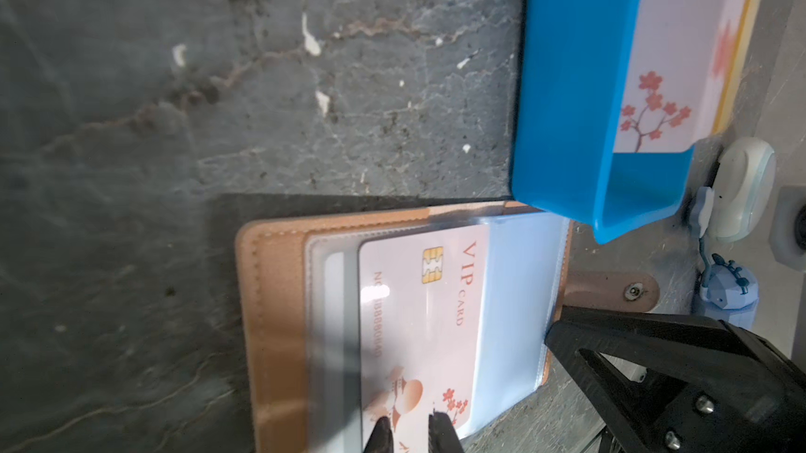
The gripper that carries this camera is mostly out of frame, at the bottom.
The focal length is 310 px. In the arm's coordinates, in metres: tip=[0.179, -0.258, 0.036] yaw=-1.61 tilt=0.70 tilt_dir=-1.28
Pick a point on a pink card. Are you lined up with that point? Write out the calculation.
Pink card: at (421, 271)
Spot straight below the gripper: (384, 409)
Offset right in the picture ≈ 0.014 m
Offset up in the picture ≈ 0.044 m
Picture right, in the arm's axes = (cos(yaw), sin(yaw)) = (cos(-1.61), sin(-1.61)) = (-0.039, -0.999)
Picture up, in the arm's axes = (-sin(yaw), cos(yaw)) = (0.999, -0.039)
Move = offset right · picture right + offset up · picture up = 0.014 · (-0.039, -0.999) + 0.044 · (0.999, -0.039) = (0.043, -0.016) m
Goal = tip + move = (0.179, -0.258) + (0.043, -0.016) = (0.222, -0.274) m
Length of the move = √(0.043² + (-0.016)²) = 0.046 m
Lined up (within 0.02 m)? 0.046 ≥ 0.02, so no
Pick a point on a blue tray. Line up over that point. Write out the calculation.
Blue tray: at (561, 68)
Spot straight below the gripper: (384, 409)
Offset right in the picture ≈ 0.062 m
Offset up in the picture ≈ 0.104 m
Picture right, in the arm's axes = (cos(yaw), sin(yaw)) = (cos(-1.61), sin(-1.61)) = (-0.039, -0.999)
Picture up, in the arm's axes = (-sin(yaw), cos(yaw)) = (0.999, -0.039)
Move = offset right · picture right + offset up · picture up = 0.062 · (-0.039, -0.999) + 0.104 · (0.999, -0.039) = (0.101, -0.066) m
Goal = tip + move = (0.179, -0.258) + (0.101, -0.066) = (0.280, -0.324) m
Length of the move = √(0.101² + (-0.066)²) = 0.121 m
Lined up already (within 0.02 m)? 0.121 ≥ 0.02, so no
